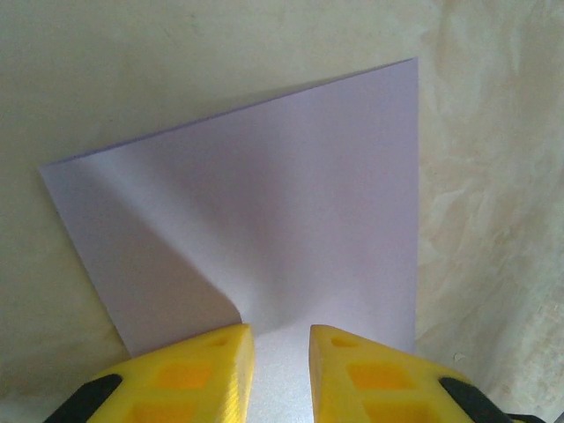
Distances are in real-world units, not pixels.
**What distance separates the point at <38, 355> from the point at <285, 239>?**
Roughly 2.3 inches.

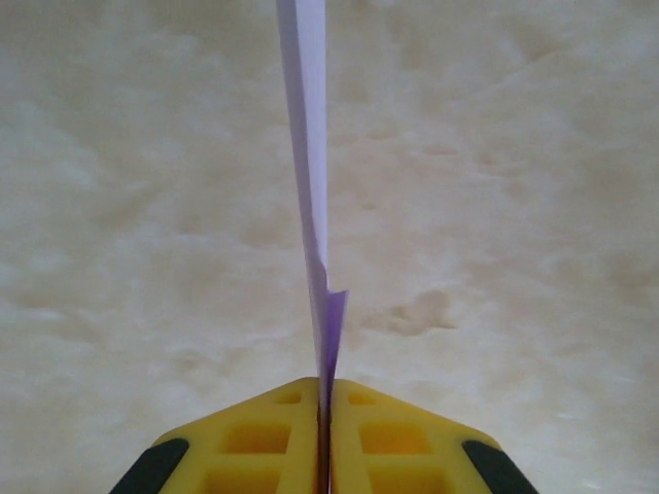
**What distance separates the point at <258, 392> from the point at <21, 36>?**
Roughly 9.5 inches.

